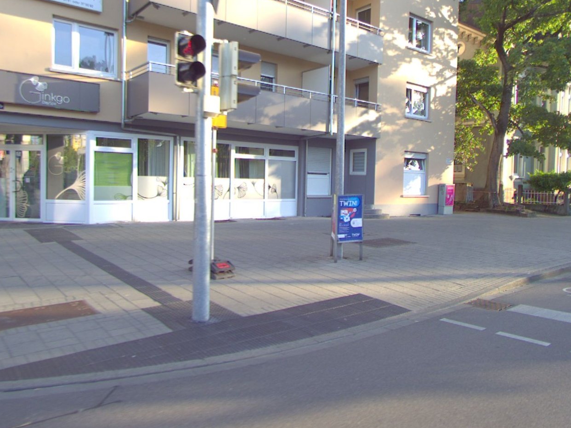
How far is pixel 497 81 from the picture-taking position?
2172 centimetres

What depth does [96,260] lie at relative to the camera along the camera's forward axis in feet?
25.8

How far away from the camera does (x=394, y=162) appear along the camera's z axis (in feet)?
60.9

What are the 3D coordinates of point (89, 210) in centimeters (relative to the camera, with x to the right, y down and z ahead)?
(-550, -9, 1254)

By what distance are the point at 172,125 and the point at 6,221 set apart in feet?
17.5

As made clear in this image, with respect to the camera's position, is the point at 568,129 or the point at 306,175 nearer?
the point at 306,175

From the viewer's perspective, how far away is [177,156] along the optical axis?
549 inches

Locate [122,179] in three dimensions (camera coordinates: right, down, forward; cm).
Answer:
(-478, -98, 1312)

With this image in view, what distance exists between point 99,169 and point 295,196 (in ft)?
24.3

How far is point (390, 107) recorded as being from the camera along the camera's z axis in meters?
18.1

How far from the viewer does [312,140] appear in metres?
17.5

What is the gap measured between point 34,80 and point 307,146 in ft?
31.1

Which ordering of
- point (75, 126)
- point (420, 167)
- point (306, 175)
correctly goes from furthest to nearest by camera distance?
point (420, 167) → point (306, 175) → point (75, 126)

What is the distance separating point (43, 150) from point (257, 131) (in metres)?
6.84

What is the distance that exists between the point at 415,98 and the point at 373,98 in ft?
8.86

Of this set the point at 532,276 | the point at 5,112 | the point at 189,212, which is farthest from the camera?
the point at 189,212

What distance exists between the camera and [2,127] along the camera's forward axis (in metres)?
12.5

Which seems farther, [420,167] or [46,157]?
[420,167]

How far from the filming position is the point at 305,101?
15013 mm

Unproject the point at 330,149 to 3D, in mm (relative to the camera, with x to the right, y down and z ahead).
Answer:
(1786, -2490, 18287)

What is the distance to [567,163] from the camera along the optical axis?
30.4 m

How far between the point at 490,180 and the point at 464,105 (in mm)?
4584
